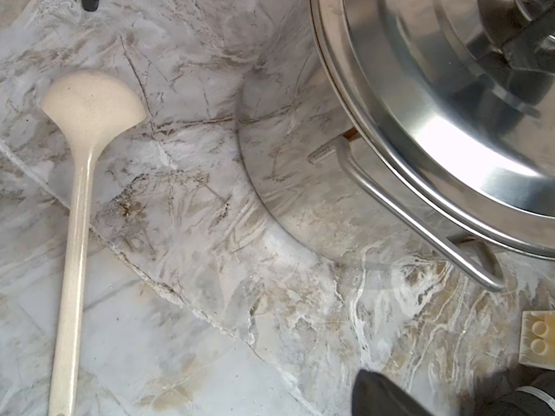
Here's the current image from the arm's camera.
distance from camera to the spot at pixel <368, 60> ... 22.7 centimetres
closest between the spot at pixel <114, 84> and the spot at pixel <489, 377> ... the spot at pixel <114, 84>
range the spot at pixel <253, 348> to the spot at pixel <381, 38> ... 23.8 centimetres
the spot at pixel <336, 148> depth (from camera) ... 25.4 centimetres
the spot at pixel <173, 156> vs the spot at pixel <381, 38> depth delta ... 11.3 centimetres
